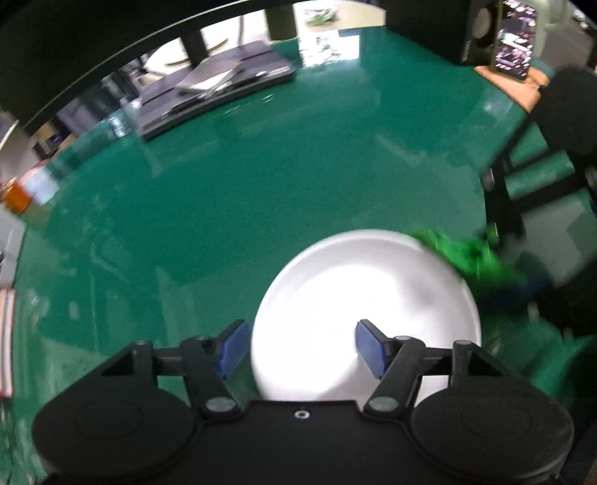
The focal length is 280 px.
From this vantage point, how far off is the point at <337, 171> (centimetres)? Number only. 24.1
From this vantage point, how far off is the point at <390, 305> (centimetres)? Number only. 14.4
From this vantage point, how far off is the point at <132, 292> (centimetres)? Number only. 20.9
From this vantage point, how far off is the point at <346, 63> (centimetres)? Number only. 34.4
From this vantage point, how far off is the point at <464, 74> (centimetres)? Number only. 32.2
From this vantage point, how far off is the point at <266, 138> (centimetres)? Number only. 27.4
